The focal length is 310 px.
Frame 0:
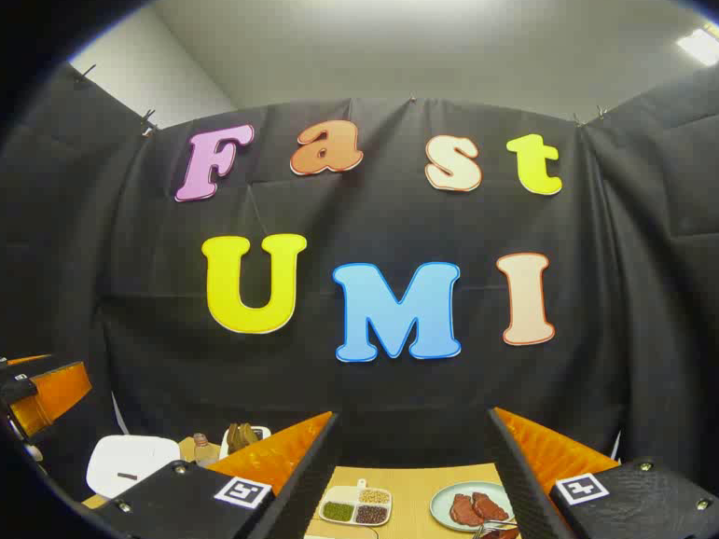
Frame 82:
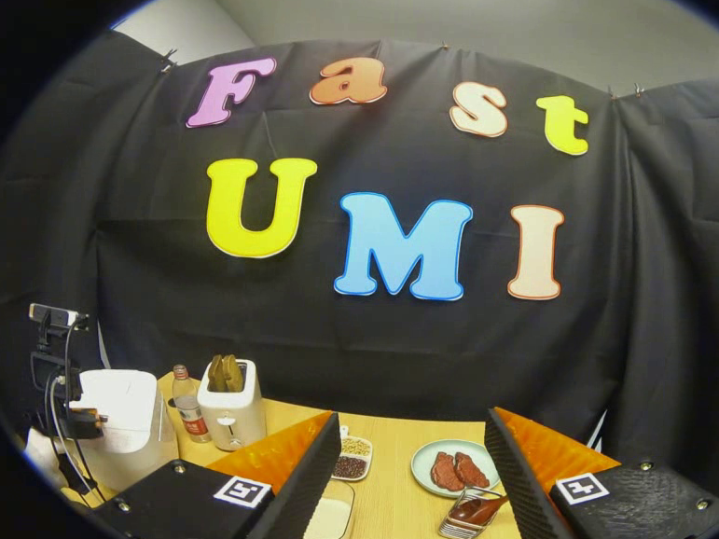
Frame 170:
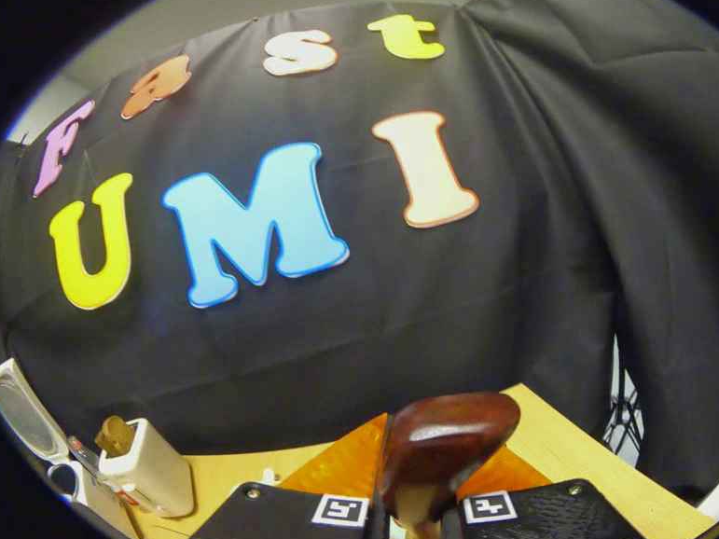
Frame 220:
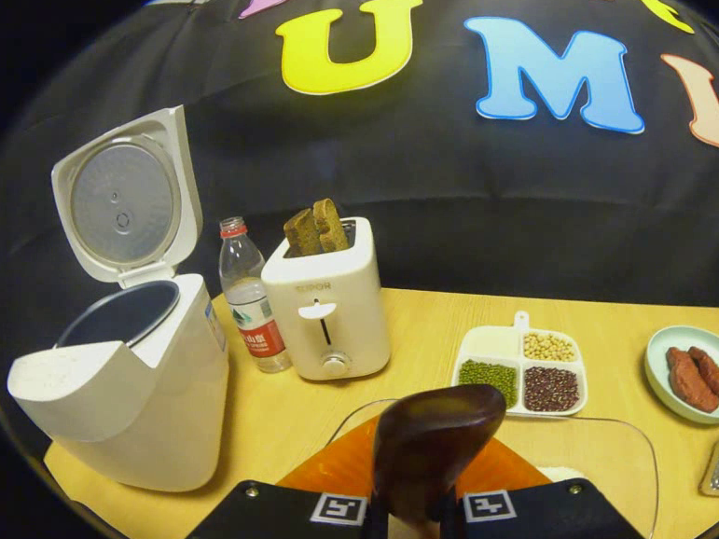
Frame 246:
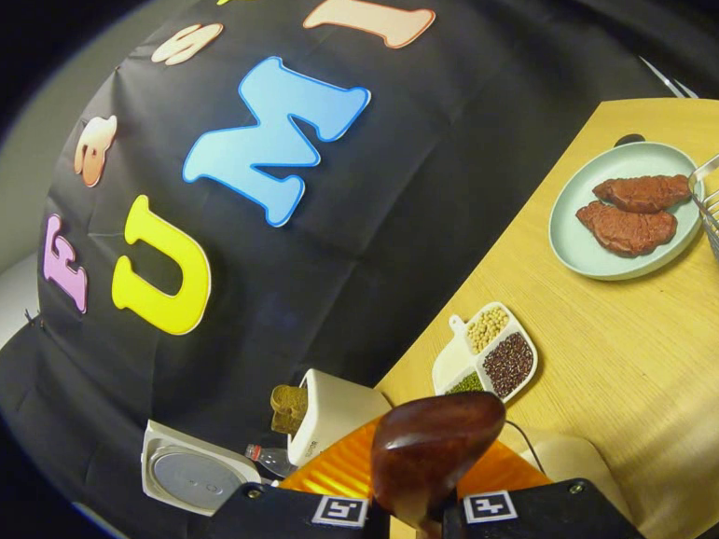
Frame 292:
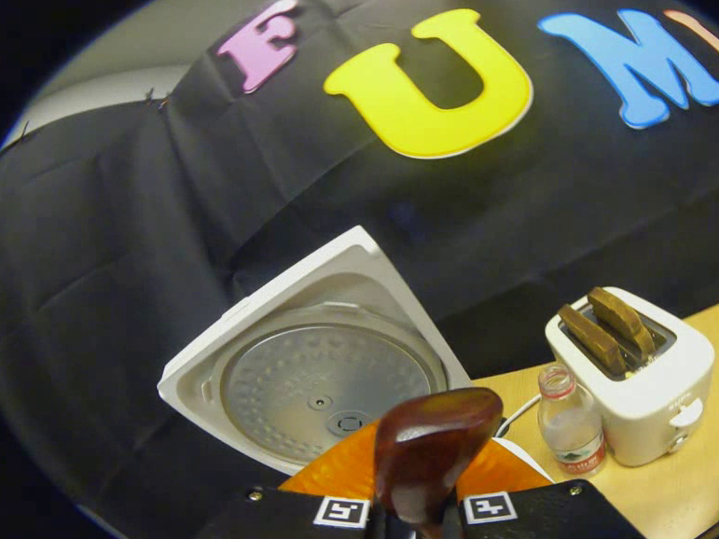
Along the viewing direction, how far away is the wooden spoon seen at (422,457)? 0.059 m
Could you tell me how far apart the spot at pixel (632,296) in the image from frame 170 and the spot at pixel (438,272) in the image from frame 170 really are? 0.452 m
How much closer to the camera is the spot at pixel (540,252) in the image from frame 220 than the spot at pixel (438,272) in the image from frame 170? 0.100 m
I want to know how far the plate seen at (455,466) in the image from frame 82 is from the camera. 0.490 m
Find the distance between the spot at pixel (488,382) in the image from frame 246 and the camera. 0.299 m
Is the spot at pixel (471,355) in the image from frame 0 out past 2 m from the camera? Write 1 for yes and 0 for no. 0
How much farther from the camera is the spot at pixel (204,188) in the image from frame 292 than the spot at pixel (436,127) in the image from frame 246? 0.136 m
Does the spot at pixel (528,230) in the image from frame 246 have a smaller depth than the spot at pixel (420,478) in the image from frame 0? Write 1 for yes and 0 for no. 1
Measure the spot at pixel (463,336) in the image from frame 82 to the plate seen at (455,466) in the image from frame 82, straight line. 0.417 m
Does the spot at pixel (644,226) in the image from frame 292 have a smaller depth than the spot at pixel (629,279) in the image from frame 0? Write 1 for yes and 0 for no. 1
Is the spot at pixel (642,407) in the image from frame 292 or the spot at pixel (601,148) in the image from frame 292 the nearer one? the spot at pixel (642,407) in the image from frame 292
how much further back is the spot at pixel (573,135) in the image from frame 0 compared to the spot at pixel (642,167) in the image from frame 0 0.306 m
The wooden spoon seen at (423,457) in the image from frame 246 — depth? 0.048 m
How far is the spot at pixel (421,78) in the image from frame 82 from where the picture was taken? 0.774 m
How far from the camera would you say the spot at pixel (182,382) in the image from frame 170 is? 0.572 m
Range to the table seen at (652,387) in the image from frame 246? 0.131 m
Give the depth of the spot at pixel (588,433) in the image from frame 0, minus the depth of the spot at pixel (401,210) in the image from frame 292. 0.088 m
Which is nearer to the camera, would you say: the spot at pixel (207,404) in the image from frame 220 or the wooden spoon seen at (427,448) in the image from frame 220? the wooden spoon seen at (427,448) in the image from frame 220
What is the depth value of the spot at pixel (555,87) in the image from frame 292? 0.332 m
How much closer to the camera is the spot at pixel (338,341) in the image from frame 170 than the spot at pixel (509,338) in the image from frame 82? 0.163 m
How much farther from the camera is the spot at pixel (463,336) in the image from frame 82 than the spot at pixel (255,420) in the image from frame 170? 0.195 m
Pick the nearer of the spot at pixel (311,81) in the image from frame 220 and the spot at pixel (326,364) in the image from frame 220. the spot at pixel (326,364) in the image from frame 220
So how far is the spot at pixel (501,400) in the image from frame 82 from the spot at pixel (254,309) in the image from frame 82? 0.816 m
